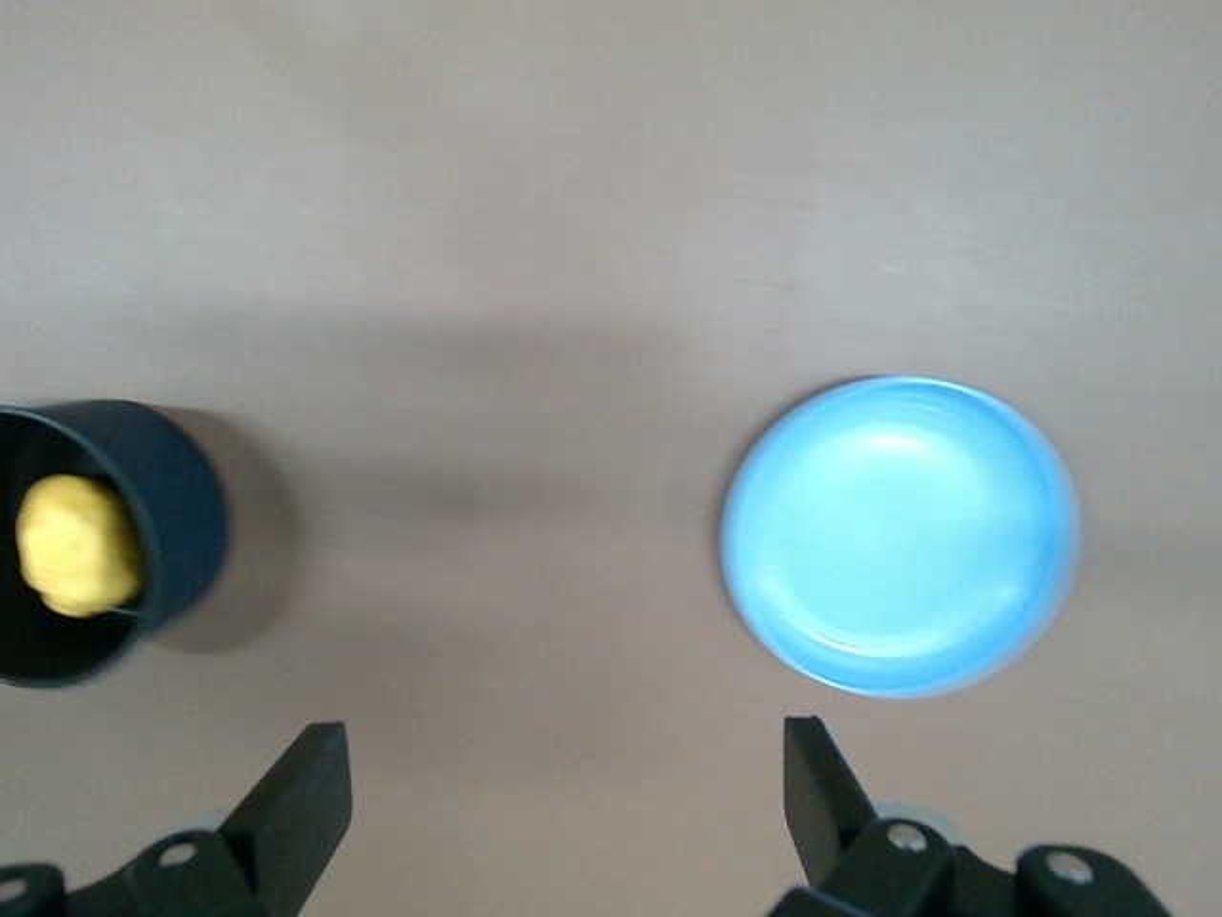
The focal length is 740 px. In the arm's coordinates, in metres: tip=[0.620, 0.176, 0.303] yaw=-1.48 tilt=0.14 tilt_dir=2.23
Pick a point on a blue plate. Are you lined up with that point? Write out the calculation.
Blue plate: pixel (902, 516)
Spot straight below the gripper: (650, 464)
Offset right in the image ≈ 0.153 m
Offset up in the image ≈ -0.030 m
Image right, in the arm's axes = (cos(yaw), sin(yaw)) = (cos(-1.48), sin(-1.48)) = (0.091, -0.996)
Image up, in the arm's axes = (-sin(yaw), cos(yaw)) = (0.996, 0.091)
Move = offset right * image right + offset up * image up = 0.153 * (0.091, -0.996) + (-0.030) * (0.996, 0.091) = (-0.016, -0.155) m
Target = tip + move = (0.620, 0.176) + (-0.016, -0.155) = (0.604, 0.021) m
Length of the move = sqrt((-0.016)^2 + (-0.155)^2) = 0.156 m
Lined up (within 0.02 m)? 0.156 >= 0.02, so no
